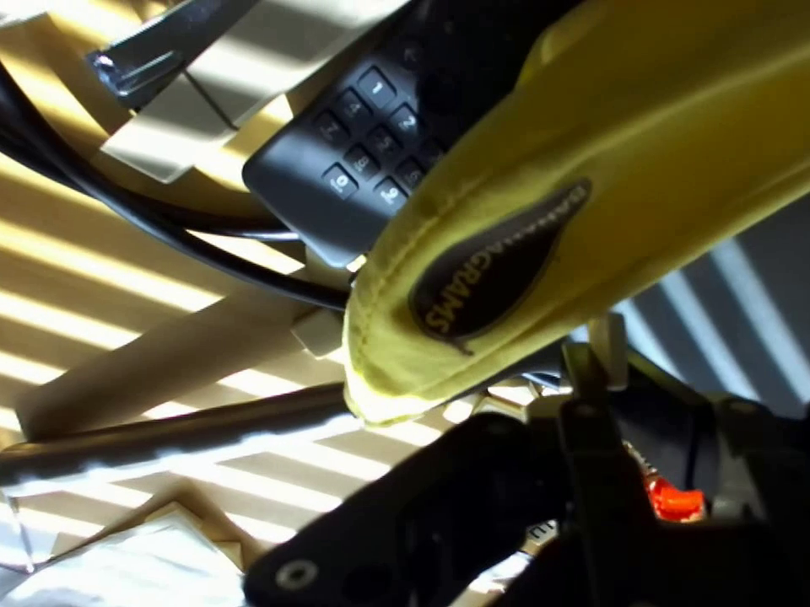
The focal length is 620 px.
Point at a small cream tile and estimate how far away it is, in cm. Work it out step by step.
Pixel: (610, 345)
Edge pixels: (604, 313), (615, 390)
Apparent size = sqrt((615 - 604)^2 + (390 - 313)^2) = 78 px
Real size ≈ 2.0 cm
Distance from the camera = focal length * real size / apparent size = 620 * 2.0 / 78 = 15.9 cm
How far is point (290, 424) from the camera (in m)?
0.229
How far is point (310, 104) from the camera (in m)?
0.185
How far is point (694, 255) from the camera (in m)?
0.154
